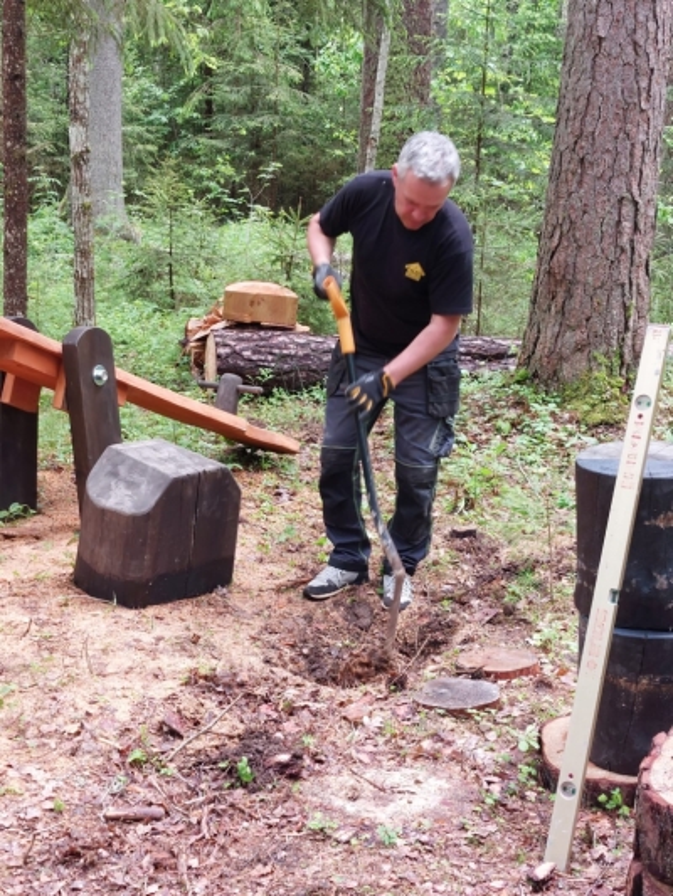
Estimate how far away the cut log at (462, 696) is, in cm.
347.1
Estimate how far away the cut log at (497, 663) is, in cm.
376.4
